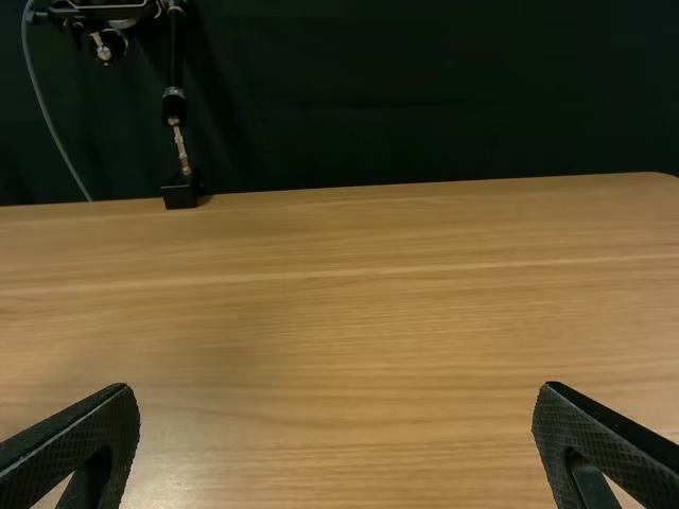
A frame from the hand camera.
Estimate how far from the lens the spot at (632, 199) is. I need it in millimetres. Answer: About 520 mm from the camera.
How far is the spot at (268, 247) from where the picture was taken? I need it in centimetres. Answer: Somewhere near 47.1 cm.
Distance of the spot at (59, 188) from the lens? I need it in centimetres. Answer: Around 73.5 cm.
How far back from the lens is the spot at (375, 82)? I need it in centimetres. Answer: Approximately 63.1 cm.
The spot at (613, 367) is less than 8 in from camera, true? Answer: No
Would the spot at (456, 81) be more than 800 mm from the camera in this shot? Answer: No
